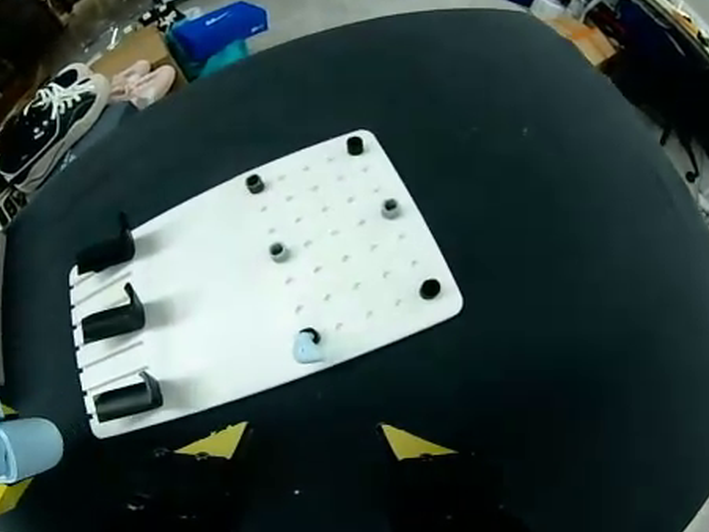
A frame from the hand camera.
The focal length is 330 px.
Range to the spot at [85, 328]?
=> Looks like 0.180 meters.
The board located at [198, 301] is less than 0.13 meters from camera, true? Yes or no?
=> no
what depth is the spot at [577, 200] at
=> Around 0.236 meters.
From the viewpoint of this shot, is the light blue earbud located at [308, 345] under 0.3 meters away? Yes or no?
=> yes
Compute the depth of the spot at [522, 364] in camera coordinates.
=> Depth: 0.197 meters.
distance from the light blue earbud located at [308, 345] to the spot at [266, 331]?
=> I'd say 0.034 meters.
